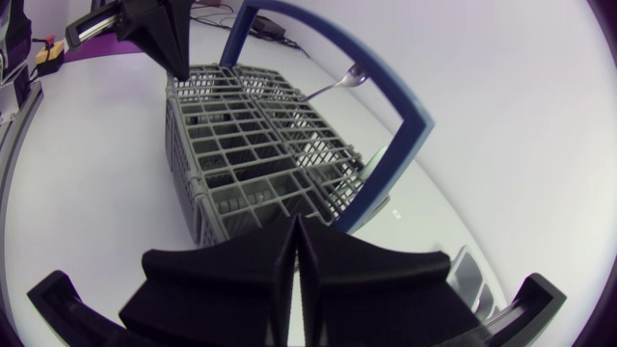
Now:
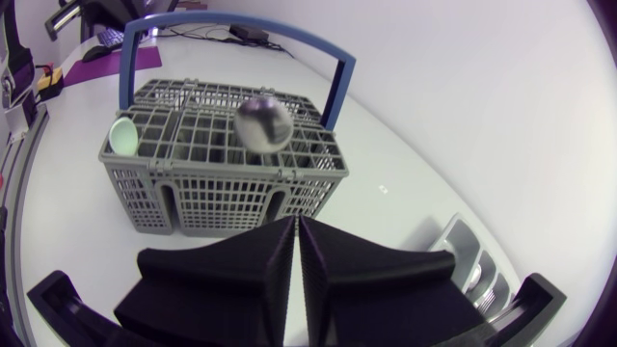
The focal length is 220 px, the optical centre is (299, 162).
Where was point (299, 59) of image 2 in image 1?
[314, 59]
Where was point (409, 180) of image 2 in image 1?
[419, 204]
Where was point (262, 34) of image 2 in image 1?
[279, 28]
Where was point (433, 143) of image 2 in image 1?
[444, 166]
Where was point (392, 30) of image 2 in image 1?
[418, 44]
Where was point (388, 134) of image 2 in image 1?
hidden
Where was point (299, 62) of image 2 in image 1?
[314, 62]
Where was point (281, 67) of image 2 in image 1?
[296, 67]
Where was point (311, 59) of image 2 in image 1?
[328, 61]
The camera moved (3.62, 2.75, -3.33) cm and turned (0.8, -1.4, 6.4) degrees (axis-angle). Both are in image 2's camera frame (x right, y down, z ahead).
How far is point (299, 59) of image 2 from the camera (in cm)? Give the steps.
Match in image 1: (314, 59)
Lens distortion: too large to triangulate
Estimated depth ~ 86.2 cm
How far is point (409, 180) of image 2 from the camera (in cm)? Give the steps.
Match in image 1: (419, 204)
Lens distortion: too large to triangulate
Estimated depth ~ 44.9 cm
